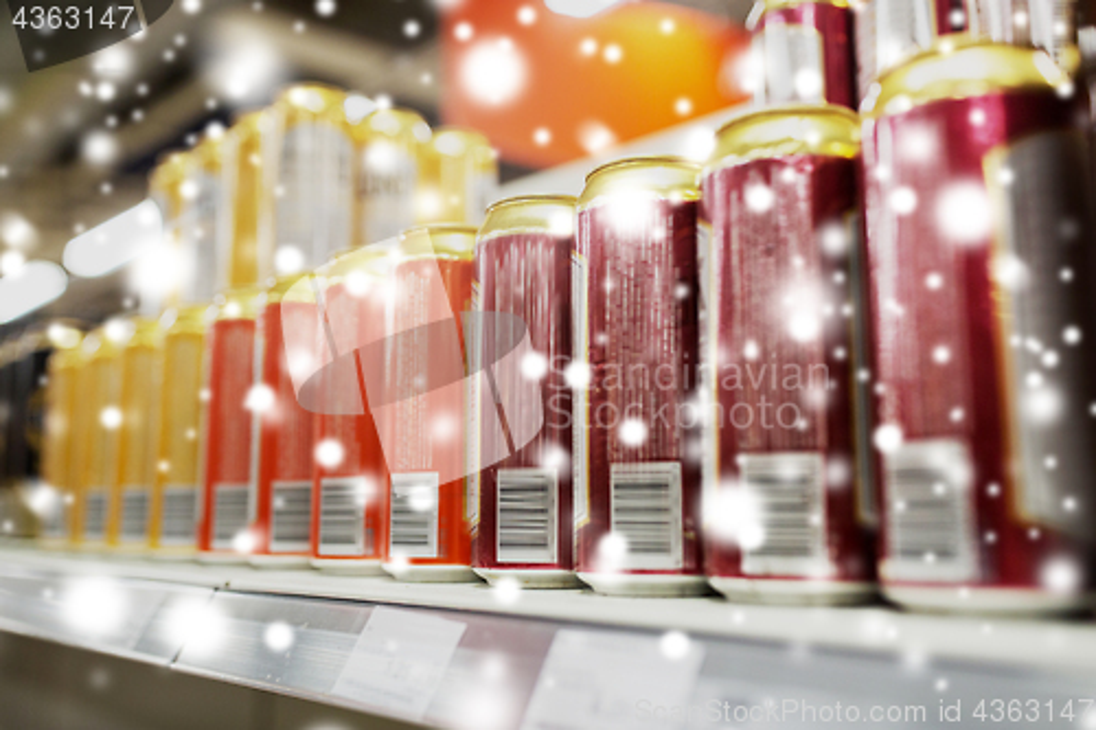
Q1. Tell me the distance from the viewpoint to the beer can at (788, 360). Use cm.
A1. 40.3 cm

Q2. The price tag at (400, 660) — depth? Use cm.
A2. 45.3 cm

Q3. Check whether the barcode label at (930, 511) measures more than 1 cm from side to side.
A3. yes

Q4. Roughly how long would you say the barcode label at (930, 511) is? Use cm.
A4. 4.0 cm

Q5. Report the longest visible dimension of the beer can at (788, 360). Use cm.
A5. 16.0 cm

Q6. The can lid at (963, 75): how long? Use cm.
A6. 5.8 cm

